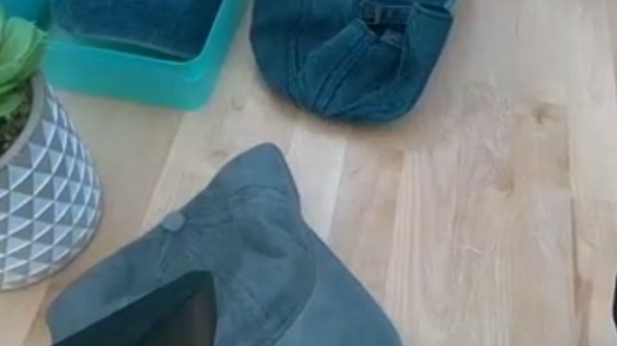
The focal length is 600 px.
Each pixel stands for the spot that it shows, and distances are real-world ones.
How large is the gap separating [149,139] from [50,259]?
0.130m

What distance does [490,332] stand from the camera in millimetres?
415

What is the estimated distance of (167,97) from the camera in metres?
0.510

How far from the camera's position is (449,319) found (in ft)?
1.384

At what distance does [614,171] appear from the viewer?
1.609 ft

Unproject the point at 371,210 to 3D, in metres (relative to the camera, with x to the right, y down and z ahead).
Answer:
(0.050, 0.029, 0.471)

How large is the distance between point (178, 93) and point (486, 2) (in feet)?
1.063

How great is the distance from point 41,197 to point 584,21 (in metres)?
0.519

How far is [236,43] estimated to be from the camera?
567 millimetres

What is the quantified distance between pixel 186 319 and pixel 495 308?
37.5cm

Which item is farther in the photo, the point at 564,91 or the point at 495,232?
the point at 564,91

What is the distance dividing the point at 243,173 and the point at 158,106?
0.453ft

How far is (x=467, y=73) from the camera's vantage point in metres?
0.551

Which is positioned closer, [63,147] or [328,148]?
[63,147]

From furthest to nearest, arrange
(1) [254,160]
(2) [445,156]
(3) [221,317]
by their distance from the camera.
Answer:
(2) [445,156] → (1) [254,160] → (3) [221,317]

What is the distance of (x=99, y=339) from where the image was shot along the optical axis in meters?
0.080

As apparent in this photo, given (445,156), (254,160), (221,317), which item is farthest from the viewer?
(445,156)

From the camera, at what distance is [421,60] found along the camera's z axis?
0.493 meters

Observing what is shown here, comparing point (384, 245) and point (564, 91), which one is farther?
point (564, 91)

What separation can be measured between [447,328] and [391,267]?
0.060 m

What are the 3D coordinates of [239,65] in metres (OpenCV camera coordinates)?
(-0.061, -0.097, 0.552)

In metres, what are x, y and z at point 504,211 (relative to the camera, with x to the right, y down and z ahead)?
(0.158, 0.031, 0.470)

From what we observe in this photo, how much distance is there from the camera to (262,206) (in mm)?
407
